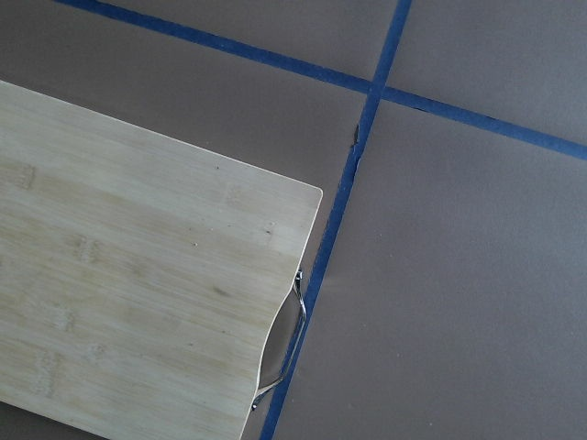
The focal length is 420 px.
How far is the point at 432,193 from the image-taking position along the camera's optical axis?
0.330 meters

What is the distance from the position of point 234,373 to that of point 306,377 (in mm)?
58

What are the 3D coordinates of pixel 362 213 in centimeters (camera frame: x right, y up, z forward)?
(5.4, 0.4, 33.2)

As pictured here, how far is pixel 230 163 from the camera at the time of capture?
321mm

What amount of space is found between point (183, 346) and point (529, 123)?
12.46 inches

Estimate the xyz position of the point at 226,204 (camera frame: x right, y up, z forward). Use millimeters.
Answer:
(-51, 10, 321)

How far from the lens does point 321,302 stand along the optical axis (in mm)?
336

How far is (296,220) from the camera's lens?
1.051 feet

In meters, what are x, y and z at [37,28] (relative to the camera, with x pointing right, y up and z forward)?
(-0.203, 0.150, 0.333)

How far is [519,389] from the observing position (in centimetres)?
33.5

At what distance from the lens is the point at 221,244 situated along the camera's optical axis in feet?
1.054

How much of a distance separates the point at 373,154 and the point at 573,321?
0.673 ft

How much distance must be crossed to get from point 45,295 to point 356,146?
0.873 feet

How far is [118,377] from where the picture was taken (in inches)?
12.84

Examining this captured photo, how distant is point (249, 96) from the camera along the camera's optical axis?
330mm

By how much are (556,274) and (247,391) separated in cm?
25.8

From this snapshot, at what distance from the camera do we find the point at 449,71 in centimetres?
32.5

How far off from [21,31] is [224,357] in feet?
0.991
